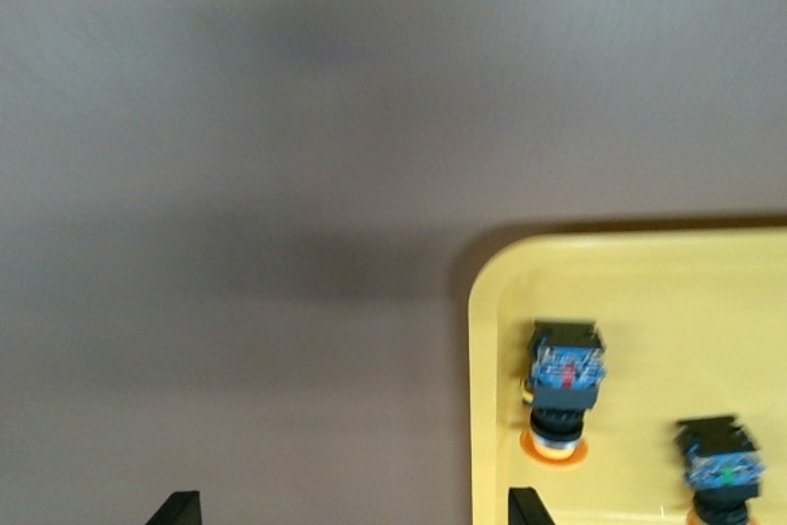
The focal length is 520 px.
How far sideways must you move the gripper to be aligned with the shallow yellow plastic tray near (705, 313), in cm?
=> right by 17.8 cm
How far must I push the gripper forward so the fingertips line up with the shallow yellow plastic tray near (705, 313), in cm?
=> 11.3 cm
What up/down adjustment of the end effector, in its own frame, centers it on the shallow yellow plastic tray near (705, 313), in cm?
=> up by 4.4 cm
